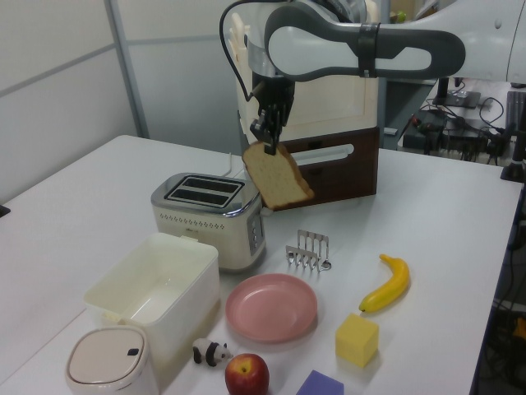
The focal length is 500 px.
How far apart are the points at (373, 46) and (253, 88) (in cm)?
28.6
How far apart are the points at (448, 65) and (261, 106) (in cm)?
34.3
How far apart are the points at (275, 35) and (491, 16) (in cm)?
25.9
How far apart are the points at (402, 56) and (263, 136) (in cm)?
32.3
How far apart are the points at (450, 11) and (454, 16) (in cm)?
1.3
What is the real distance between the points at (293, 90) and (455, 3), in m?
0.313
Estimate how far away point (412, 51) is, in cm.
60.4
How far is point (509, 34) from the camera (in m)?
0.578
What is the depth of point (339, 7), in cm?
68.2
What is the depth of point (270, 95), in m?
0.841
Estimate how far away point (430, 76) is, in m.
0.619
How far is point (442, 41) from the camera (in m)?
0.589
